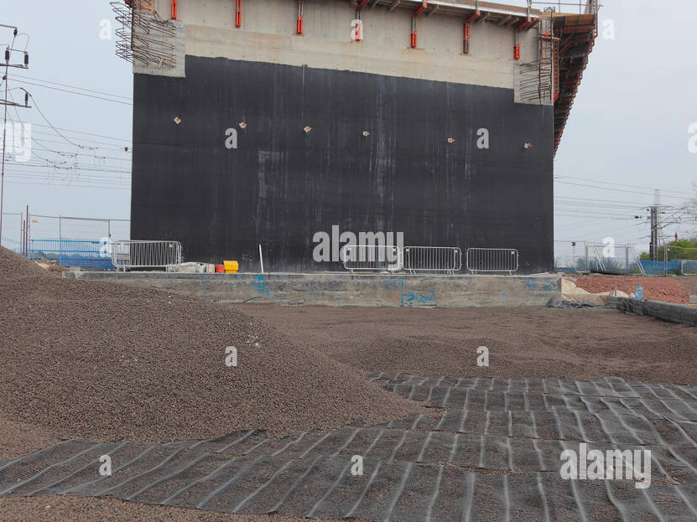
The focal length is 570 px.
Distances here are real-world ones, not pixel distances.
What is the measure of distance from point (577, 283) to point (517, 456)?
86.1 feet

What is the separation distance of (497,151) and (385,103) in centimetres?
515

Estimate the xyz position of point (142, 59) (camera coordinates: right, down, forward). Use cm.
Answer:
(-734, -716, 2098)

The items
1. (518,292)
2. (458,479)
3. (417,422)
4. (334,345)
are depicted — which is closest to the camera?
(458,479)

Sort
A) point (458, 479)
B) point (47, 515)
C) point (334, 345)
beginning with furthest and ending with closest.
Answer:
point (334, 345), point (458, 479), point (47, 515)

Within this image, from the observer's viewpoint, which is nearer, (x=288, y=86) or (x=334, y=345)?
(x=334, y=345)

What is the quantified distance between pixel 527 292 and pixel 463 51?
10.7 m

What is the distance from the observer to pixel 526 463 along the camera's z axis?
442cm

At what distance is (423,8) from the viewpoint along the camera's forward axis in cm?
2357

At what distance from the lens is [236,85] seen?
2186 centimetres

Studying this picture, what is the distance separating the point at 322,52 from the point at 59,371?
19.8m

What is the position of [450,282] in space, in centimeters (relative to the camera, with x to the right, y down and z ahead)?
(363, 78, 2025)

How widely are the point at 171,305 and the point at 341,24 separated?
63.4 feet

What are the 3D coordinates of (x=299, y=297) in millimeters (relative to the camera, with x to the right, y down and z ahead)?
(-1615, 1221, 18869)

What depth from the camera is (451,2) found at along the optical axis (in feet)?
77.1

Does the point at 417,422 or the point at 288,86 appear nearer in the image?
the point at 417,422

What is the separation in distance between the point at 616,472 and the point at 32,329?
567cm

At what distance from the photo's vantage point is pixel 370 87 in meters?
23.2

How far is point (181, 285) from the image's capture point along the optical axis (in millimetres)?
18029

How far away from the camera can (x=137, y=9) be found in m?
20.9

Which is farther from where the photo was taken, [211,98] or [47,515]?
[211,98]

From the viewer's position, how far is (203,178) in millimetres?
21208

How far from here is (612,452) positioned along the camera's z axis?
4667mm
